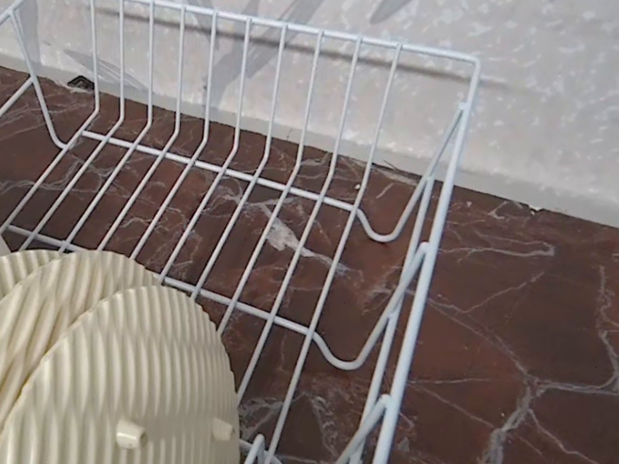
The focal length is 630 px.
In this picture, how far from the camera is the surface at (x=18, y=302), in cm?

18.3

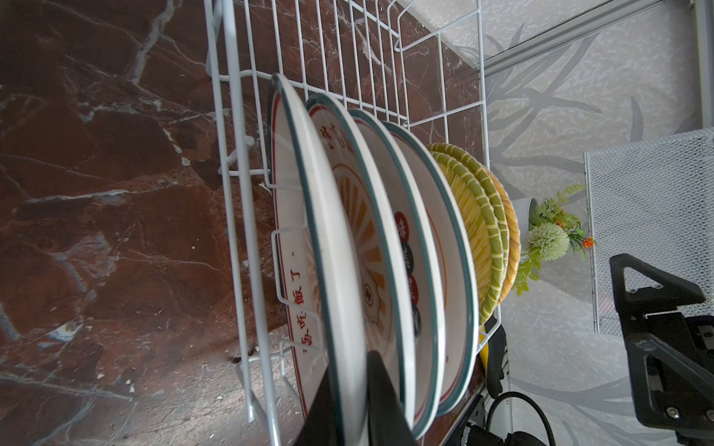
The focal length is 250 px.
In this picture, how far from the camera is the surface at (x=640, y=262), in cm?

26.1

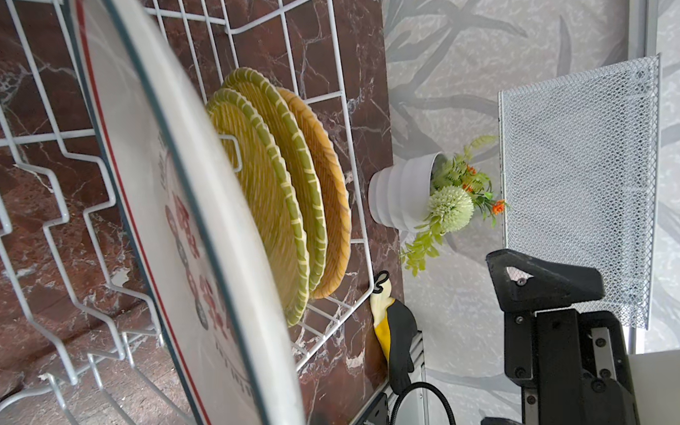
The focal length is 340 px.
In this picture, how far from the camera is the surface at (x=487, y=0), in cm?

67.2

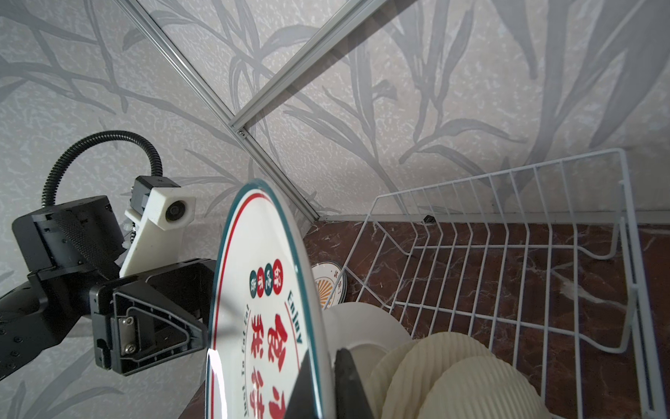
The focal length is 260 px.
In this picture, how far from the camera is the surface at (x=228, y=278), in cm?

20.2

